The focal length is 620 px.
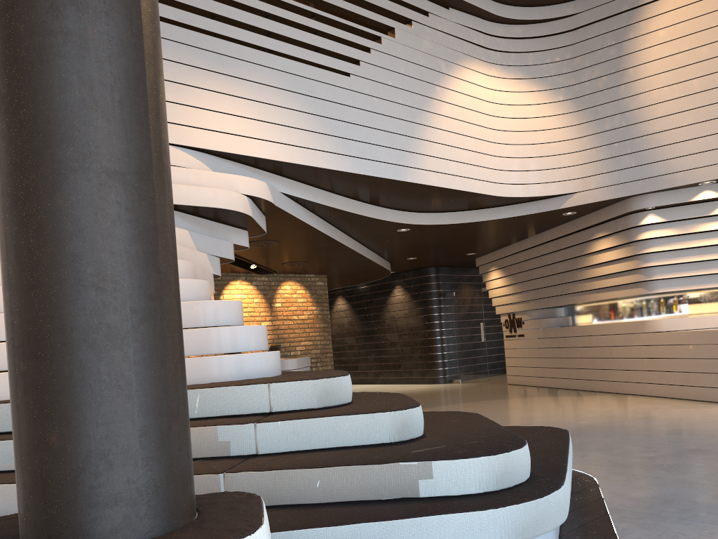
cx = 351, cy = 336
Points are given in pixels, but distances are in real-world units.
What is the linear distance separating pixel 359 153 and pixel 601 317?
5617 mm

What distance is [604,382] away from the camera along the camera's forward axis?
9731 millimetres

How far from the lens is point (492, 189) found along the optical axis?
815 cm

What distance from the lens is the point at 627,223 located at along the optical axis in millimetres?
8373

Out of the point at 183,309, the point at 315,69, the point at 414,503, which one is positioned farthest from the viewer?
the point at 315,69

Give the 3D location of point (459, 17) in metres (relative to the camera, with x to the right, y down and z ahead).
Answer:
(1.38, -4.07, 7.90)

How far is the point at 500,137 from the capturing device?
326 inches

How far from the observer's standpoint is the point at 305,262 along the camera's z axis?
1051 cm

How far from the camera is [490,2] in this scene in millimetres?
8026

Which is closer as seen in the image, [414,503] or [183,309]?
[414,503]

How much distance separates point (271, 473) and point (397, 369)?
40.6ft

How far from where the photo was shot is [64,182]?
4.10ft

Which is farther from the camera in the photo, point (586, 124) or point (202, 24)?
point (586, 124)

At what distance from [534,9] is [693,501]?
7.11m

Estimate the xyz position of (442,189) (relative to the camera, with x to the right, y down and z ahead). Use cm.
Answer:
(111, -181, 763)

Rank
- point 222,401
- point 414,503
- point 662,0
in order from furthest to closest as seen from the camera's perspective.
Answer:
point 662,0
point 222,401
point 414,503

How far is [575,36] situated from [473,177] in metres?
2.48

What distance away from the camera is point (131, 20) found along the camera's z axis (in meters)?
1.34

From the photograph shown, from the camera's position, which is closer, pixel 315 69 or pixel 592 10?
pixel 315 69

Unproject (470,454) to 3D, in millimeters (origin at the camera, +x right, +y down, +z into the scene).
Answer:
(531, 526, 2758)

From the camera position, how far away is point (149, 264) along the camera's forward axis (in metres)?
1.34

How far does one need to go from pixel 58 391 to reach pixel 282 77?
5449 mm

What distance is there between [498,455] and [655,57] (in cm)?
712
